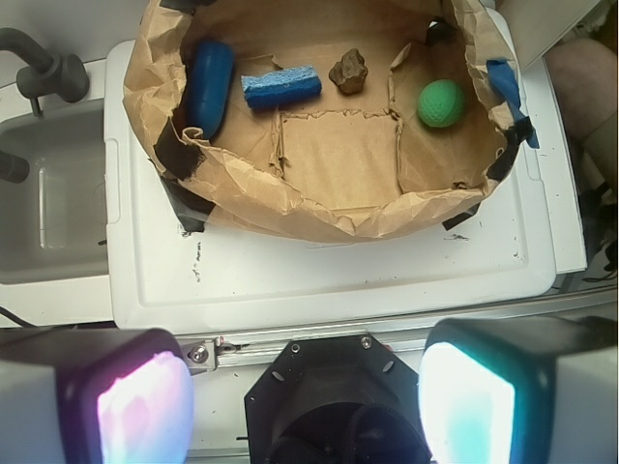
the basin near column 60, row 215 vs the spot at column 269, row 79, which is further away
basin near column 60, row 215
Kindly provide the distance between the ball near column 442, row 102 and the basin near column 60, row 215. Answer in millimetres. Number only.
423
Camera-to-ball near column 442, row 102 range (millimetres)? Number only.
257
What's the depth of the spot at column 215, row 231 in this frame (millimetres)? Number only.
288
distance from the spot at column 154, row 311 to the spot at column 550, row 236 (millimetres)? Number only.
367
